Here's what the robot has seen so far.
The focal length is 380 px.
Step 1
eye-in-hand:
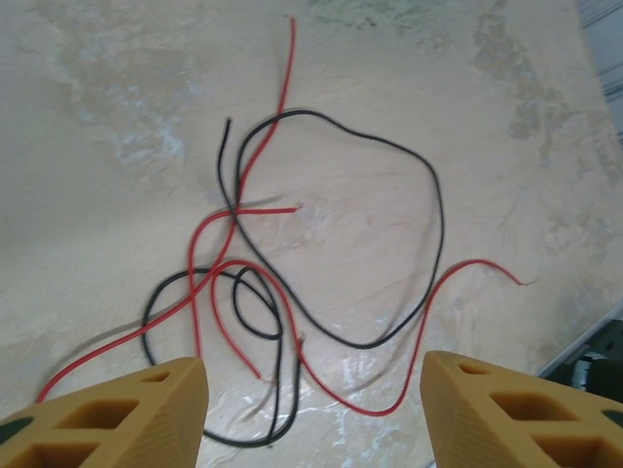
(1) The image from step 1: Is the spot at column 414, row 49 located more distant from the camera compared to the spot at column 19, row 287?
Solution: yep
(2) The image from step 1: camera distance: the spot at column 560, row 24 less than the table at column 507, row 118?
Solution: nope
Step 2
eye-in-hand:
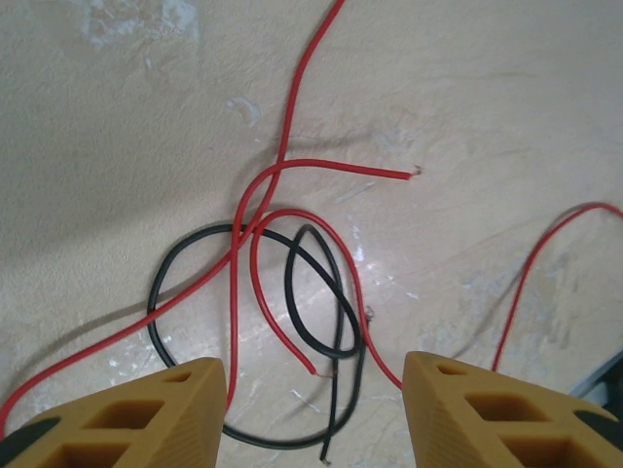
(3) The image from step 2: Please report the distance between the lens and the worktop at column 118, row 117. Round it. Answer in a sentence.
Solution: The worktop at column 118, row 117 sits about 14 cm away.
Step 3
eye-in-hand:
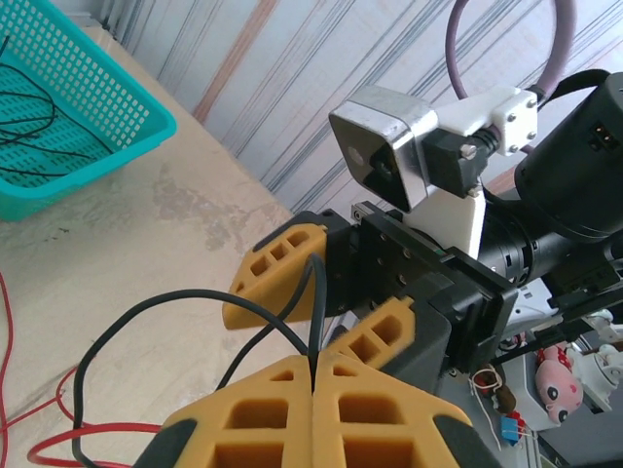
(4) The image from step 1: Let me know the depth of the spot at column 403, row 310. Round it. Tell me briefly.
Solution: 32 cm.
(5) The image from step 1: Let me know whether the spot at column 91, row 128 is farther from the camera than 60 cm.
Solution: nope
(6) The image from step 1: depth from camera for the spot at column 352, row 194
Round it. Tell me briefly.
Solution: Close to 31 cm.
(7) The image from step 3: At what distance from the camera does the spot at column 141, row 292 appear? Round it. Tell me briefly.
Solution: Depth: 48 cm.
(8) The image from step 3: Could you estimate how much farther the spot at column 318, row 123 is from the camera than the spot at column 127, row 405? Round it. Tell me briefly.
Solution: 34 cm behind.
